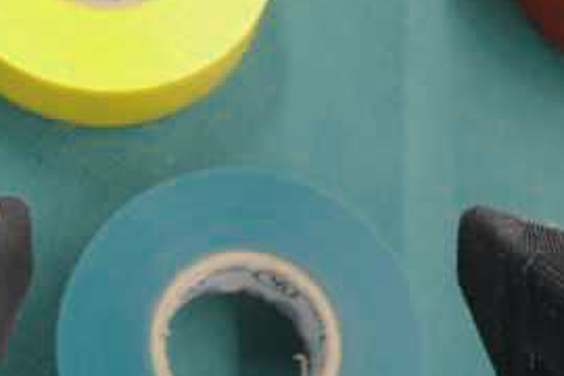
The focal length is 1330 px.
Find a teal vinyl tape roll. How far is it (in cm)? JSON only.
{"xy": [207, 232], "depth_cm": 25.9}
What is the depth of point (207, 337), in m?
0.272
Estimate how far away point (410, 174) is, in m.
0.292
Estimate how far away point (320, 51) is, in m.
0.299
